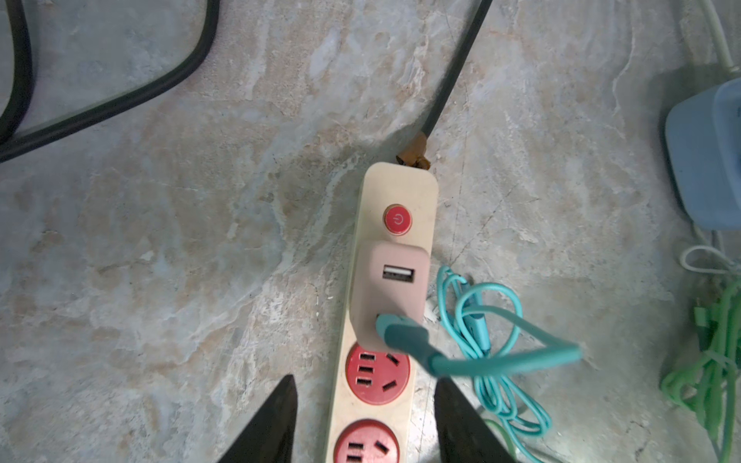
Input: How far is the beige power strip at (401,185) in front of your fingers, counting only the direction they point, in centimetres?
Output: 8.5 cm
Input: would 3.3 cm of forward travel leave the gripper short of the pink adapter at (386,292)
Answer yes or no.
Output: yes
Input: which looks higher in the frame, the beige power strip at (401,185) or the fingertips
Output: the beige power strip at (401,185)
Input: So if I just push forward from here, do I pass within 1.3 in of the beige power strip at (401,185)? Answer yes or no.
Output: no
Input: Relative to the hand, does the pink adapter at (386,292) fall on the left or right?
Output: right
